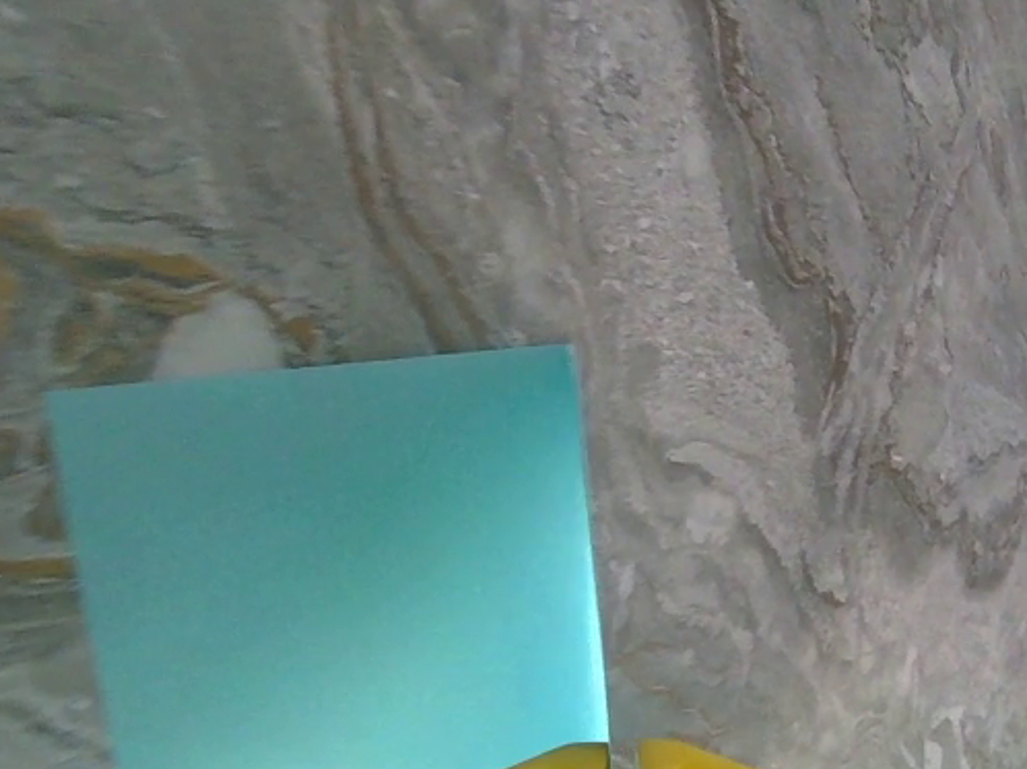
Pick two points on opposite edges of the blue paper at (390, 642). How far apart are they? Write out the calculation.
True span ≈ 9.2 cm
Endpoints: (101, 684), (597, 613)
Span in the image = sqrt((597 - 101)^2 + (684 - 613)^2) = 501 px
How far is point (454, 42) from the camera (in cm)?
14.4
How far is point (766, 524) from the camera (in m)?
0.241
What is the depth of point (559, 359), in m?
0.163
